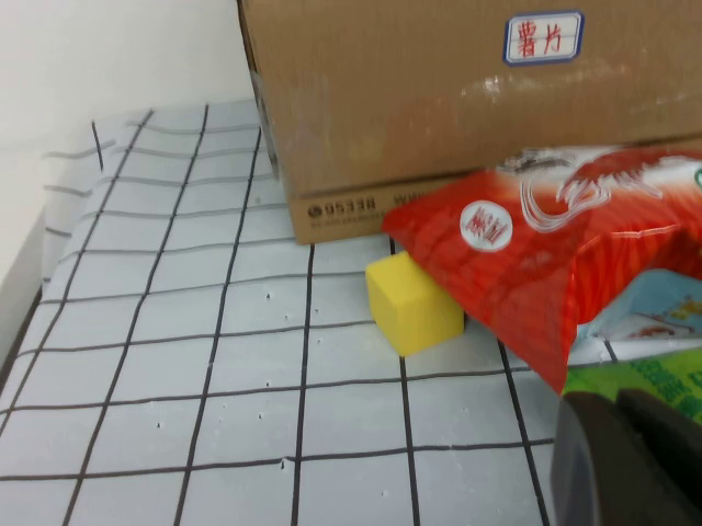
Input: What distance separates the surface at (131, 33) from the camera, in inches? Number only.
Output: 23.2
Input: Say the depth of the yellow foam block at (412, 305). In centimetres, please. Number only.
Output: 30.8
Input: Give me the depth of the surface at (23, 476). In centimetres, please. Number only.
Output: 30.9
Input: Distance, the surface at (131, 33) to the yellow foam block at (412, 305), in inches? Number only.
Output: 16.6
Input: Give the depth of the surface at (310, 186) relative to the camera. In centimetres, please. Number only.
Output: 38.1
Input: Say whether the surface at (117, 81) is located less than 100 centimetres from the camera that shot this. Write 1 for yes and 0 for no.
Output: 1
